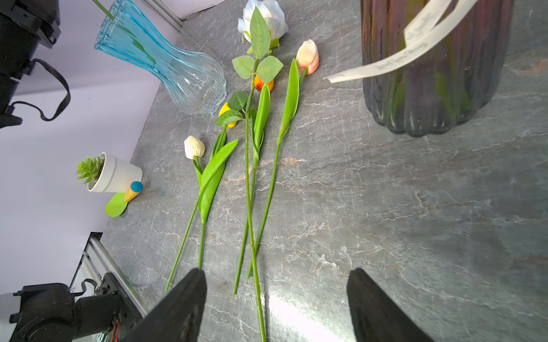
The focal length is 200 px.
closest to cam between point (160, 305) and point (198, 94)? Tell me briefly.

It's point (160, 305).

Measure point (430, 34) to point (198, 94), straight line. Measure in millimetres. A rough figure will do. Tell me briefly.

Roughly 368 millimeters in a straight line.

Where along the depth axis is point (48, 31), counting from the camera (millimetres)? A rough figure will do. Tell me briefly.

Around 237 millimeters.

